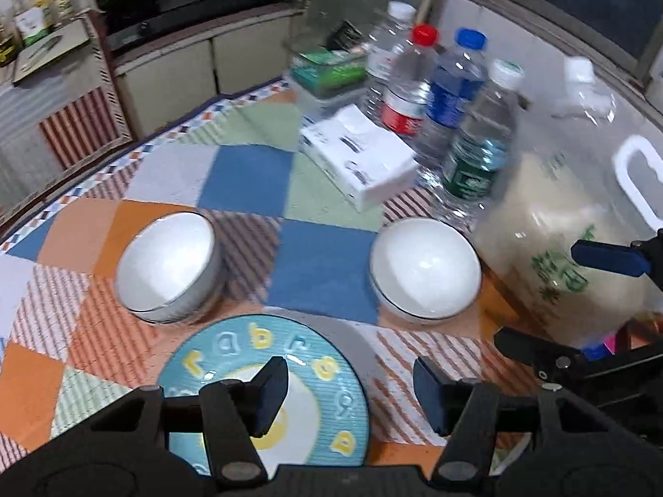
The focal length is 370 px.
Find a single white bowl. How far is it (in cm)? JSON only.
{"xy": [424, 270], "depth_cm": 40.6}
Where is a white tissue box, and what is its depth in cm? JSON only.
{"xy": [357, 156], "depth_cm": 43.4}
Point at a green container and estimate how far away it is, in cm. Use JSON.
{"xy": [330, 69], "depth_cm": 45.4}
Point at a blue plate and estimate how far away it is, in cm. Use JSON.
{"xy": [303, 369], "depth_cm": 33.9}
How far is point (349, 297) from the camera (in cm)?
40.6
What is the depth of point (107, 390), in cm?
32.9
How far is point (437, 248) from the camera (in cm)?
39.8
